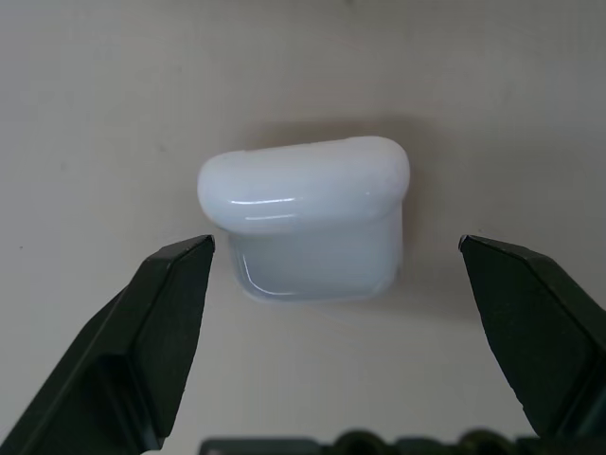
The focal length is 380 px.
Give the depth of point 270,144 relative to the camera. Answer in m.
0.103 m
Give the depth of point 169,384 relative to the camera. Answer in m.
0.070 m
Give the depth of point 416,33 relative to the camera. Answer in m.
0.090 m
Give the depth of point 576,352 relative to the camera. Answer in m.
0.062 m
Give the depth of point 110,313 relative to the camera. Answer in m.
0.064 m
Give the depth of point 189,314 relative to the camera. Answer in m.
0.080 m
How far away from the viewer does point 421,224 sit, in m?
0.106 m
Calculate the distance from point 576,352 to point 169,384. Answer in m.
0.072 m
